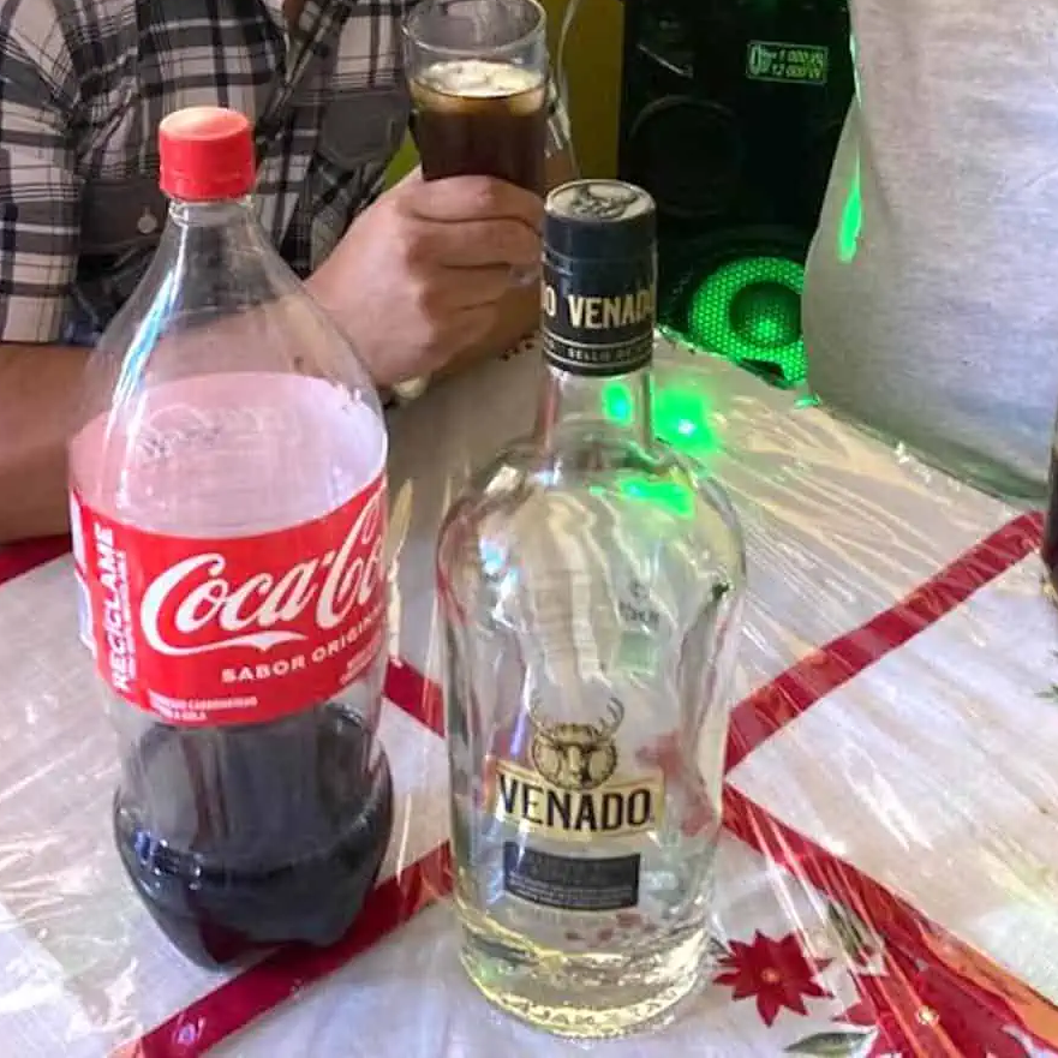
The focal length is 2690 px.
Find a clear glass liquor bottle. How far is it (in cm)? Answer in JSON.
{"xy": [587, 664], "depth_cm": 100.0}
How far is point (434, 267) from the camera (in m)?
1.240
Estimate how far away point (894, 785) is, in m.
1.071
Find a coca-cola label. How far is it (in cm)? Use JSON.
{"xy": [233, 611], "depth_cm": 89.4}
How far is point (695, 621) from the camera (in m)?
0.990
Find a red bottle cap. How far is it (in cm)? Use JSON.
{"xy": [205, 155], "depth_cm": 87.9}
